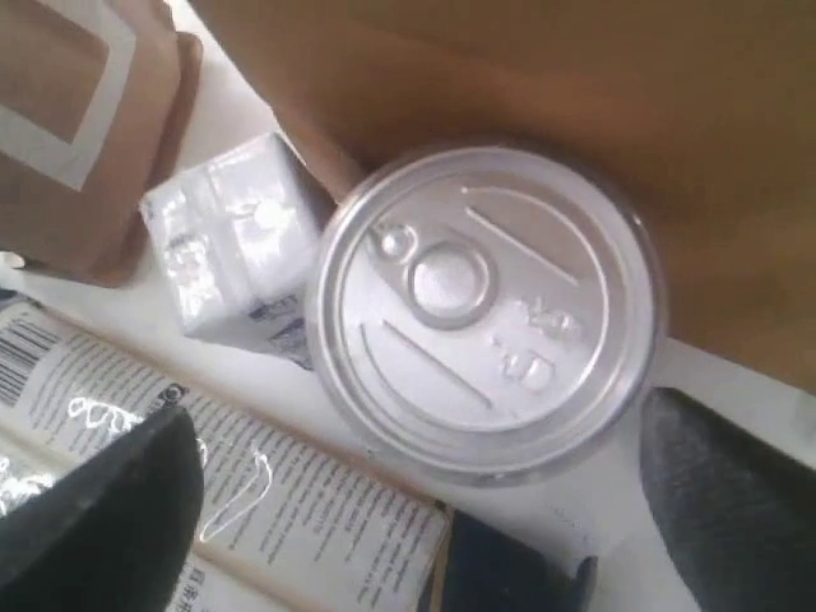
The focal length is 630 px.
To line the hand up with the silver lid at x=485, y=307, how far left or right, and how far up or down? (in inches)
right 0.6, up 0.9
How far forward, along the gripper's axis, is the silver lid at x=485, y=307 from the tips of the jaws? (in inches) Leave out the unit.
0.7
